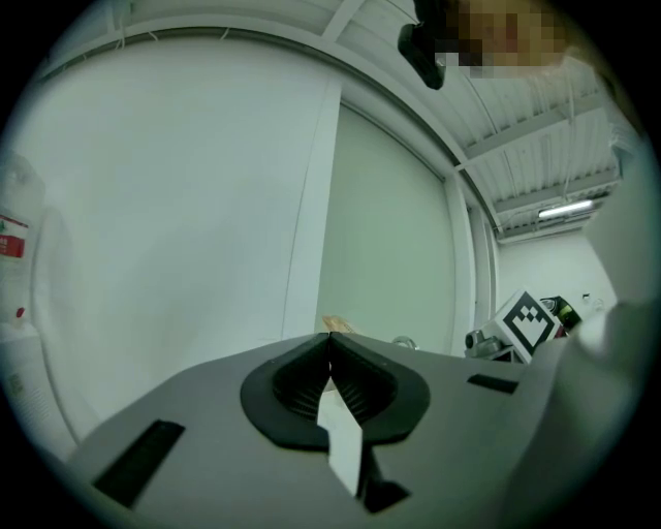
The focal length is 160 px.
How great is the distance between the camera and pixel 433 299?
3.342 feet

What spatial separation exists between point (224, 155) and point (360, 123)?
3.521 ft

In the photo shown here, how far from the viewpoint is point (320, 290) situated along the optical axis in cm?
61.1

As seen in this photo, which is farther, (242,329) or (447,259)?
(447,259)

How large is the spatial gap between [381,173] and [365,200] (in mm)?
321

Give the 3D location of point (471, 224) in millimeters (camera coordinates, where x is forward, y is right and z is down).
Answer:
(1815, 2137, -552)

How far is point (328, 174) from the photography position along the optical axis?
0.534 meters

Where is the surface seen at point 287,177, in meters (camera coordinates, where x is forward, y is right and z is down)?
(0.459, -0.132, -0.273)

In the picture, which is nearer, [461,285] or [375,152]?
[375,152]

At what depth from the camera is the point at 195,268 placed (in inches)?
12.31

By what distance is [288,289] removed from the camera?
41.4 centimetres

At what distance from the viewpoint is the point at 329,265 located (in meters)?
0.648

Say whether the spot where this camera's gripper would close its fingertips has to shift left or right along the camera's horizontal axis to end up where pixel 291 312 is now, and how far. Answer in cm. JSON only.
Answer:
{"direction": "left", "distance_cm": 10.8}

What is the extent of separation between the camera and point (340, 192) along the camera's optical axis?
2.394 ft

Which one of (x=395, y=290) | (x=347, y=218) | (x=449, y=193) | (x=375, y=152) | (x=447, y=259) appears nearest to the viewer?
(x=347, y=218)

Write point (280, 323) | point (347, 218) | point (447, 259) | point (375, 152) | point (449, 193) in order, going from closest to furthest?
point (280, 323)
point (347, 218)
point (375, 152)
point (447, 259)
point (449, 193)

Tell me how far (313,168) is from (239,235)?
34.6 cm

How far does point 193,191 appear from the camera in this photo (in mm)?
323

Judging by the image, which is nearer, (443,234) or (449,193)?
(443,234)

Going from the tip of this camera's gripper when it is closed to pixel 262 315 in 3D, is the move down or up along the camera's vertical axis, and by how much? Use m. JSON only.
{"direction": "down", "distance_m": 0.087}

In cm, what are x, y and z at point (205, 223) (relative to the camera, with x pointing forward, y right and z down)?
(33.4, -31.8, -9.8)

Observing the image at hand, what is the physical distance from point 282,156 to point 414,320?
1095mm

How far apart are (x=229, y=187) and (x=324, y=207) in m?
0.298

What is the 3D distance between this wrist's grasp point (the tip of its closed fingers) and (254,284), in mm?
332

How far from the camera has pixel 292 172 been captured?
47.0 centimetres

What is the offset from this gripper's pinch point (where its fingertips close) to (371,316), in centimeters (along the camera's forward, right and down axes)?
(60.2, 19.7, 21.2)

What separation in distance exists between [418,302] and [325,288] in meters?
0.684
